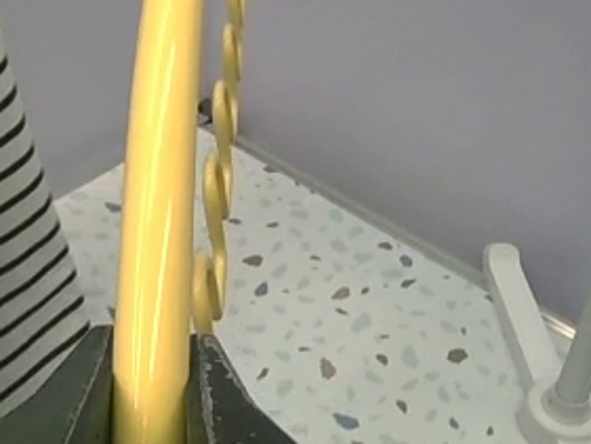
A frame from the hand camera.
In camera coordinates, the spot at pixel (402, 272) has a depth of 79.2 centimetres.
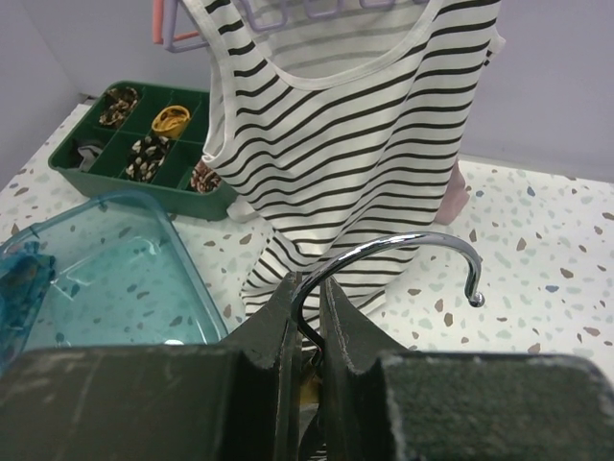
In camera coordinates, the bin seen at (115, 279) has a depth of 58.2 centimetres.
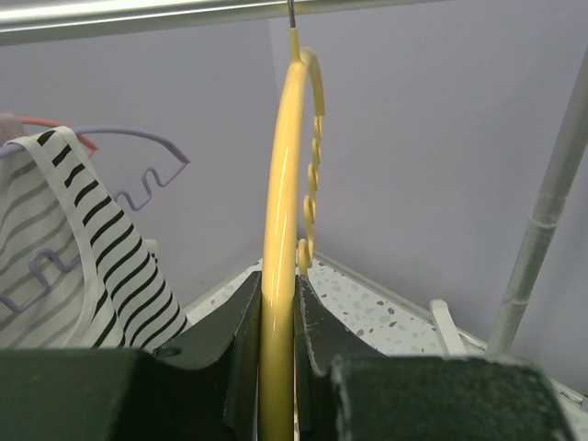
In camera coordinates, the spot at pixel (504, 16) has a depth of 39.8 centimetres.
